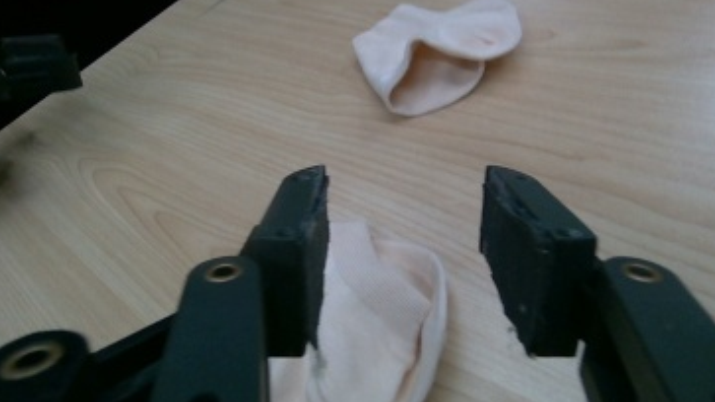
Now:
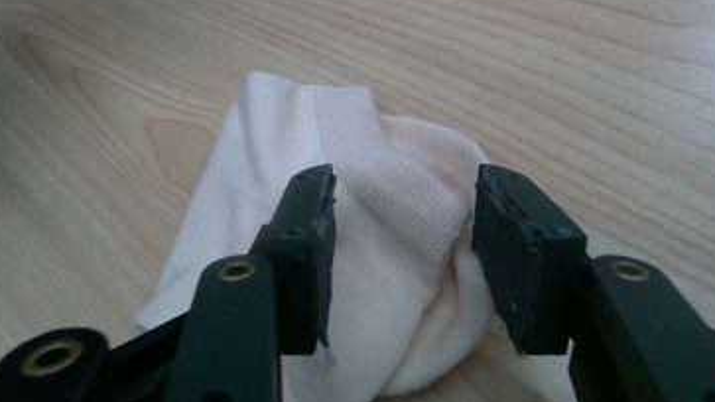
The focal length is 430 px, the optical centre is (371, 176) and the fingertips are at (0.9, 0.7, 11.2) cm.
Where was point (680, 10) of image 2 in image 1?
[582, 147]
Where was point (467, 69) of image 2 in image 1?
[435, 200]
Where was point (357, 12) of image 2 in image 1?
[357, 160]
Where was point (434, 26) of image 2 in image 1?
[411, 168]
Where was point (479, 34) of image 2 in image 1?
[443, 172]
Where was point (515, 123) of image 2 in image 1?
[468, 237]
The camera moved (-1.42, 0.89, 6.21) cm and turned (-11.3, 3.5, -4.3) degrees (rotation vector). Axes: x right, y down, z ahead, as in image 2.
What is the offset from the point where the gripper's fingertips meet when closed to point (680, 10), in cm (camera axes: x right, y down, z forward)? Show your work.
Same point in image 1: (582, 147)
Lens distortion: small
Without the rotation = (582, 147) rotated by (11.3, -3.5, 4.3) degrees = (561, 77)
Shift in x = 561 − 680 = -119 px
Pixels from centre = 561 − 371 = 190 px
Depth = (focal length × move right − pixels from centre × move ahead) ÷ shift = (430 × (-1.42) − 190 × 6.21) ÷ (-119) = (-610.6 − 1179.9) ÷ (-119) = -1790.5 ÷ (-119) = 15.0 cm
Right of the camera ≈ 10.9 cm
Down from the camera ≈ -5.9 cm
From the fingertips = (right, down, depth) − fingertips = (10.9, -5.9, 15.0) − (0.9, 0.7, 11.2) = (10.0, -6.6, 3.8) cm
Is that point where the fingertips would close? no
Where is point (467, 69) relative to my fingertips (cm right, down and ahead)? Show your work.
Same point in image 1: (435, 200)
Lens distortion: small
Without the rotation = (435, 200) rotated by (11.3, -3.5, 4.3) degrees = (410, 119)
Shift in x = 410 − 467 = -57 px
Pixels from centre = 410 − 371 = 39 px
Depth = (focal length × move right − pixels from centre × move ahead) ÷ shift = (430 × (-1.42) − 39 × 6.21) ÷ (-57) = (-610.6 − 242.19) ÷ (-57) = -852.79 ÷ (-57) = 15.0 cm
Right of the camera = (x − centre x) × depth ÷ focal length = (467 − 371) × 15.0 ÷ 430 = 3.3 cm
Down from the camera = (y − centre y) × depth ÷ focal length = (69 − 176) × 15.0 ÷ 430 = -3.7 cm
From the fingertips = (right, down, depth) − fingertips = (3.3, -3.7, 15.0) − (0.9, 0.7, 11.2) = (2.4, -4.4, 3.8) cm
Is that point where the fingertips would close? no
